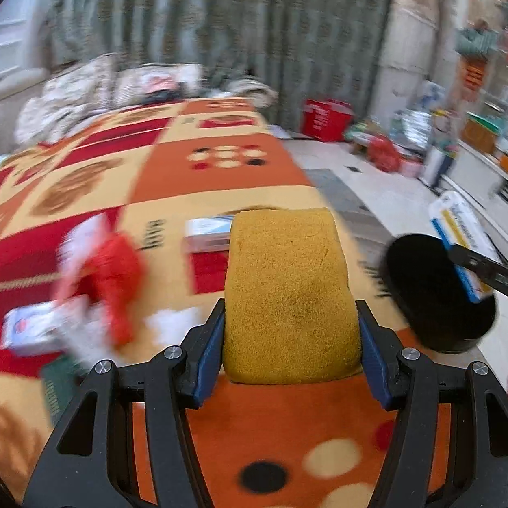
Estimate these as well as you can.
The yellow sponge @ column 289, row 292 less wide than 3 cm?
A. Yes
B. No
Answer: B.
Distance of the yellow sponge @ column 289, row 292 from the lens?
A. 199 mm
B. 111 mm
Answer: B.
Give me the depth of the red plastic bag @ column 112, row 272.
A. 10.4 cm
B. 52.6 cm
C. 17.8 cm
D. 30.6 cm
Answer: C.
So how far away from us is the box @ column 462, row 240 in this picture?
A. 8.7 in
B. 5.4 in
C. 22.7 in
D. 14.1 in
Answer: A.
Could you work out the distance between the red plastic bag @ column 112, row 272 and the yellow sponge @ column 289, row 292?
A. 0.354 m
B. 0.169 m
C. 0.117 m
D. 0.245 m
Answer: B.
